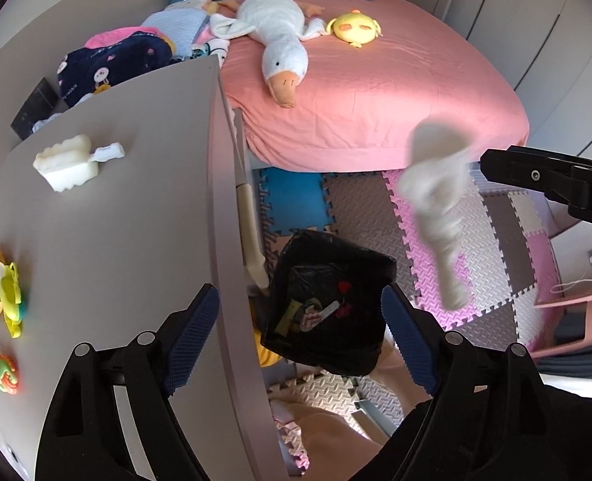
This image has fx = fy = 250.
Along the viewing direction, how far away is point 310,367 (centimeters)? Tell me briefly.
Point 310,367 lies at roughly 78.6 cm from the camera.
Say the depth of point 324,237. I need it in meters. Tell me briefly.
The distance from the camera to point 324,237 is 0.728 m.
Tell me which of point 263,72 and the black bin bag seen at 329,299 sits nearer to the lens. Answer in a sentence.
Between point 263,72 and the black bin bag seen at 329,299, the one closer to the camera is point 263,72.
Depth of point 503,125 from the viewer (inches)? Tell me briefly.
In camera coordinates, point 503,125 has a depth of 30.1 in.
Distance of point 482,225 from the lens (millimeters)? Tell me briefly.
Measured from the camera, point 482,225 is 992 mm away.
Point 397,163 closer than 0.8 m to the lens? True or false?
false
